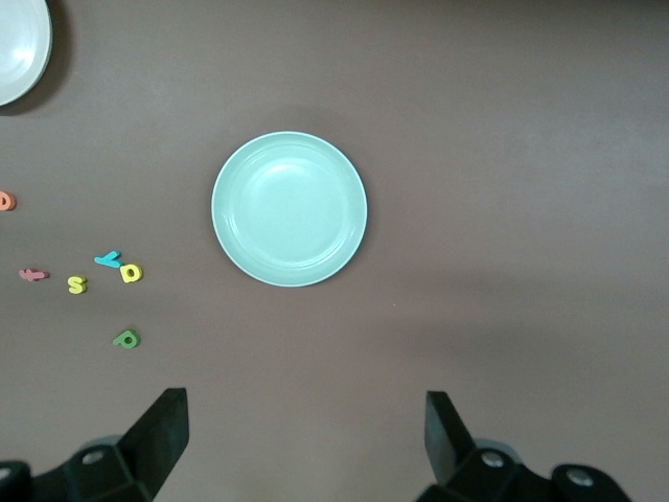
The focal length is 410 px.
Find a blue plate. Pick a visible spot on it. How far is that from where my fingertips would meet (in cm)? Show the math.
Where the fingertips would meet: at (310, 400), depth ≈ 16.4 cm
Blue plate: at (289, 203), depth ≈ 53.6 cm
Ahead = object depth − fingertip depth = 53.6 − 16.4 = 37.2 cm
Right of the fingertips ≈ -5.3 cm
Down from the fingertips ≈ -12.5 cm
Straight-line distance = √(ahead² + right² + down²) = √(37.2² + (-5.3)² + (-12.5)²) = 39.6 cm
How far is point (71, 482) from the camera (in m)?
0.097
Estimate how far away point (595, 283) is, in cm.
56.2
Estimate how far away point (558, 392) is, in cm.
59.3
